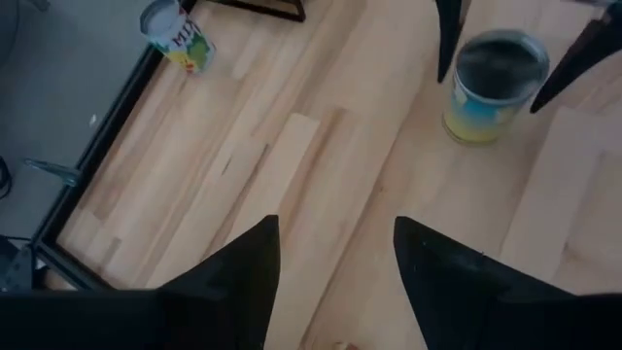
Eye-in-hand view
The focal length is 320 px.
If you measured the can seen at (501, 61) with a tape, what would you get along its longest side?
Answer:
About 11.6 centimeters
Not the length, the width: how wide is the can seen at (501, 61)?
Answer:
About 6.5 centimeters
